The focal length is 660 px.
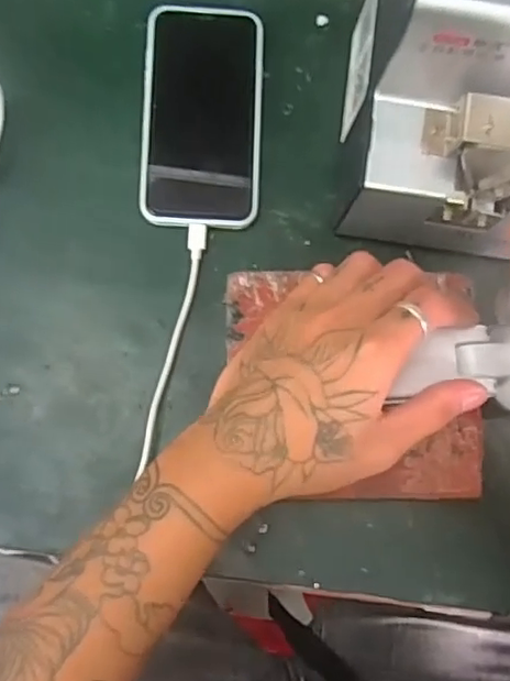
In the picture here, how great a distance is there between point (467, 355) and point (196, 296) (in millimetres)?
166

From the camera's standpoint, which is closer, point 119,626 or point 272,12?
point 119,626

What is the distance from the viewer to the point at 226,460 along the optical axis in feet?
1.023

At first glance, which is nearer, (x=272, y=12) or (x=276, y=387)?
(x=276, y=387)

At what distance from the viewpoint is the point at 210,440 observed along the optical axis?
0.322m

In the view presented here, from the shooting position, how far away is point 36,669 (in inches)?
11.36

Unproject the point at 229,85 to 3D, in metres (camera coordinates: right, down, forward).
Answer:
(-0.017, -0.165, 0.436)

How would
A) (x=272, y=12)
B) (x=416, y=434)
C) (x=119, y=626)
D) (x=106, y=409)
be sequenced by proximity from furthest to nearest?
(x=272, y=12) → (x=106, y=409) → (x=416, y=434) → (x=119, y=626)

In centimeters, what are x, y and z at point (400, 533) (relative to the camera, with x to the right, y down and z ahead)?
(8.9, 11.9, 40.0)

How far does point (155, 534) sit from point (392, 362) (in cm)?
13.8

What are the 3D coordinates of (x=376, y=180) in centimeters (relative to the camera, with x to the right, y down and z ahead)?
(6.4, -8.4, 35.7)

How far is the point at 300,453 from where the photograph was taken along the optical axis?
0.312 meters

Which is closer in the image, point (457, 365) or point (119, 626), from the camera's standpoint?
point (119, 626)

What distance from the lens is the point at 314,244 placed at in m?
0.434

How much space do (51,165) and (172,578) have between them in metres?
0.269

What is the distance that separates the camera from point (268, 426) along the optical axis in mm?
314

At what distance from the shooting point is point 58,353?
0.407m

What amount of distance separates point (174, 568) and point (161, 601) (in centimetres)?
1.7

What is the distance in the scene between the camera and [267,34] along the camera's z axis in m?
0.447

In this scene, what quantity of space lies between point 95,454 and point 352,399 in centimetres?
17.3

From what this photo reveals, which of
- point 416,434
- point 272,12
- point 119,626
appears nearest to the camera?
point 119,626

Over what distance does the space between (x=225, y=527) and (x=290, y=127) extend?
273mm

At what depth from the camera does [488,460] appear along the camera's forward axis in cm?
42.0
